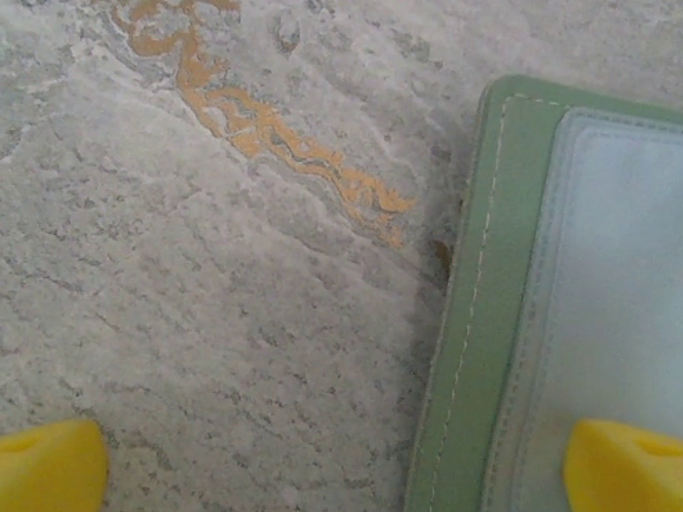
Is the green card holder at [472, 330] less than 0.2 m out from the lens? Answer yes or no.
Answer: yes
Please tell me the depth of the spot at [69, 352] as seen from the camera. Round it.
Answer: 0.10 m
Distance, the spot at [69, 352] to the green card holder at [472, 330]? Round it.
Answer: 0.07 m
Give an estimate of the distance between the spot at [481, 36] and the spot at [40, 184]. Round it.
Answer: 0.09 m
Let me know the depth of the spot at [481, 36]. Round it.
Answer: 0.10 m
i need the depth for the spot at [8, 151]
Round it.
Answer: 0.10 m
